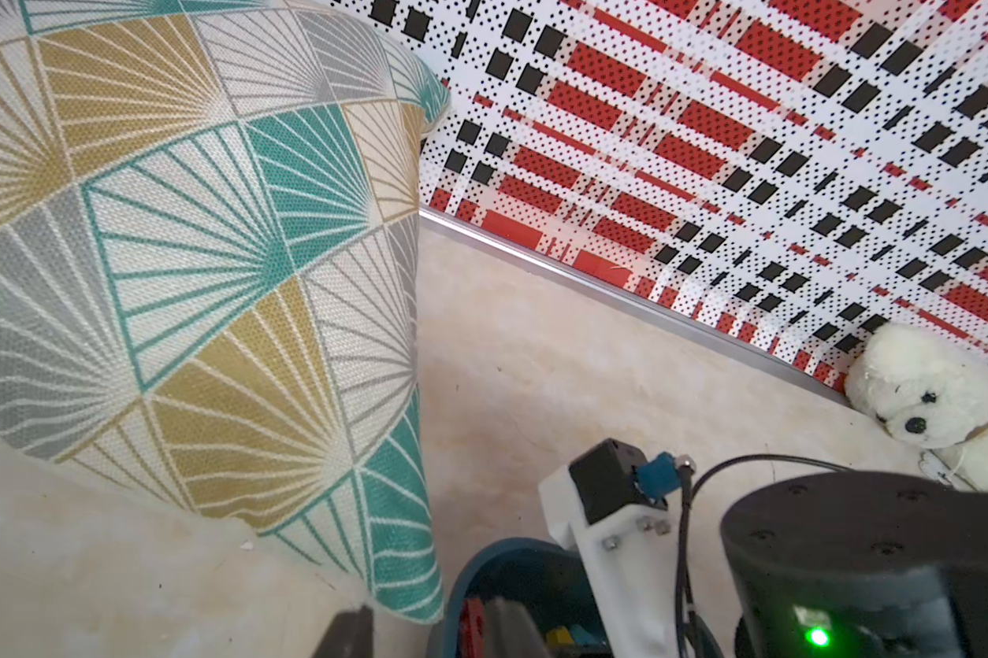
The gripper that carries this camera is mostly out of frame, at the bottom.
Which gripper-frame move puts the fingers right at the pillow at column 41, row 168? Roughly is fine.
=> left 136 millimeters; up 52 millimeters; forward 131 millimeters
